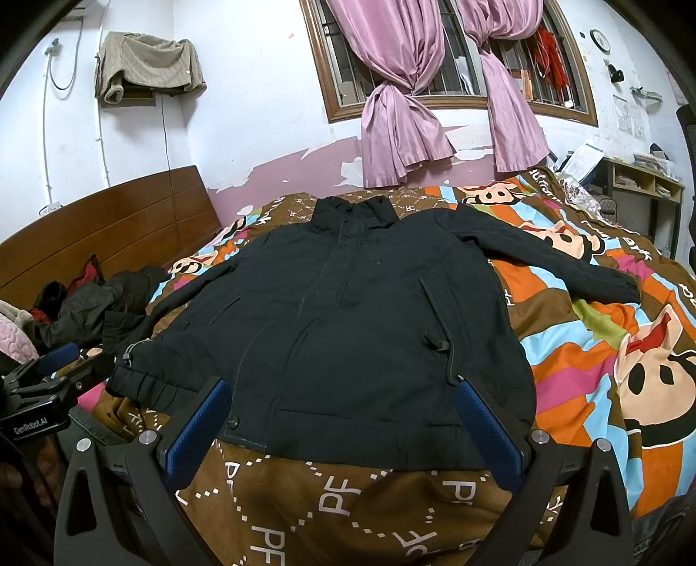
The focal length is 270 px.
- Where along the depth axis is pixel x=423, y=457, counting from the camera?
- 18.8 centimetres
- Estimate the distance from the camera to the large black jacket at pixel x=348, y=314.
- 35.1 centimetres
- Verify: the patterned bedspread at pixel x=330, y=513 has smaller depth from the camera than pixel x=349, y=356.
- yes
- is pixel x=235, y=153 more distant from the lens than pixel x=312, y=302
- yes
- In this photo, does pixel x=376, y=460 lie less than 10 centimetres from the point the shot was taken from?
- no
